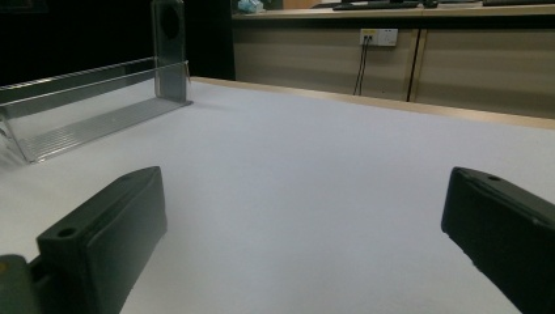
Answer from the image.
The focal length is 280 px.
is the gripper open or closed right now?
Open, jaws wide apart
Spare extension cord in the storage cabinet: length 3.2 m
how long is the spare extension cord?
3.2 m
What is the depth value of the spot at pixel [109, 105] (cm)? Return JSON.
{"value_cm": 38.9}
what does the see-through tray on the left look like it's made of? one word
Plastic
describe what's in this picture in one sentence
Two dark gripper jaws sit over a white tabletop with a long clear tray at the left, and a wall outlet with cords plugged in is visible in the background.
